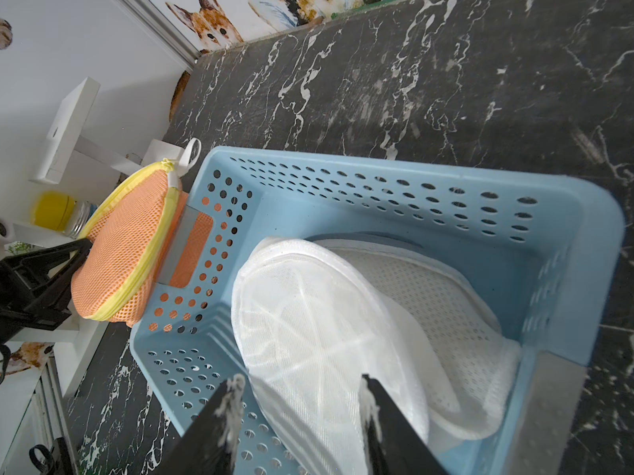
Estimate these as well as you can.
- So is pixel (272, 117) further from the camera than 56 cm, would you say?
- no
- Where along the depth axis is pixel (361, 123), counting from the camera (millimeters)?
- Looks like 292 mm.
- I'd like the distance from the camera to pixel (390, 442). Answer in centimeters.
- Its depth is about 6.6 cm.
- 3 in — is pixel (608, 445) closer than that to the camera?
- no
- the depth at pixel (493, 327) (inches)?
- 6.4 in.
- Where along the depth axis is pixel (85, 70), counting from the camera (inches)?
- It's 19.6 in away.
